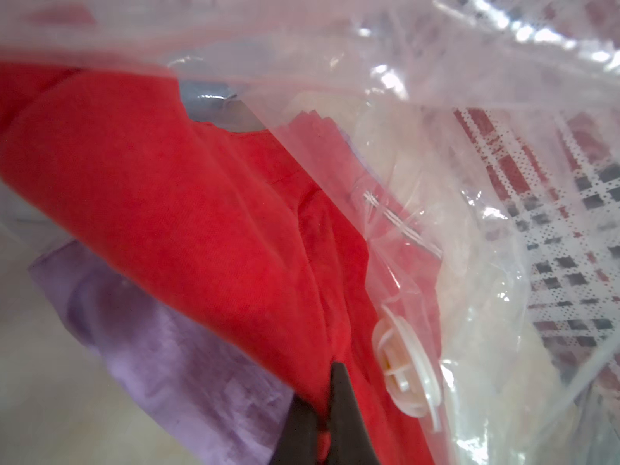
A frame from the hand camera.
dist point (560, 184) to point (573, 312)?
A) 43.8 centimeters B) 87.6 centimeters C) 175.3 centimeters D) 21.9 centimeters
D) 21.9 centimeters
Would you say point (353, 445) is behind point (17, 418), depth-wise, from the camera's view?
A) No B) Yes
A) No
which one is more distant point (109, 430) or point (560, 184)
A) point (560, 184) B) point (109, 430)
A) point (560, 184)
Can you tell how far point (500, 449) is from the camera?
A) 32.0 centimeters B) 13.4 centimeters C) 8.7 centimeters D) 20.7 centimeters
A) 32.0 centimeters
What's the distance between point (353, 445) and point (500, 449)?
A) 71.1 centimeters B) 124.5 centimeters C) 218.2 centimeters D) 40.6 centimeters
D) 40.6 centimeters
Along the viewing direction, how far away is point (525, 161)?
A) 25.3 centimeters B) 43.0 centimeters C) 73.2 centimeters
B) 43.0 centimeters
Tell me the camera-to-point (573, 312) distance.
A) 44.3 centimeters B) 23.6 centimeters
A) 44.3 centimeters
